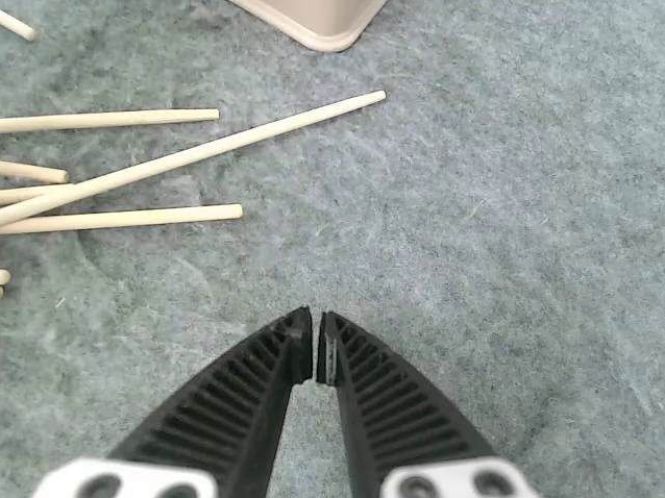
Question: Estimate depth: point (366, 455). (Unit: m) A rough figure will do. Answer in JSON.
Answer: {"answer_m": 0.08}

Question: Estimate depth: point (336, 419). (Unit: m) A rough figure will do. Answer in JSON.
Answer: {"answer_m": 0.17}

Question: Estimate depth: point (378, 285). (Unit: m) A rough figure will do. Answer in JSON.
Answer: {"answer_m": 0.19}

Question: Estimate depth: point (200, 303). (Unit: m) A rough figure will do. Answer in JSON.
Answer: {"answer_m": 0.18}

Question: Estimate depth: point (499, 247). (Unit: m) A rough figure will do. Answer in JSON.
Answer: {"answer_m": 0.20}

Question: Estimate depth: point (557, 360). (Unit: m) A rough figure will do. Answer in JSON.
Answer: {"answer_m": 0.19}

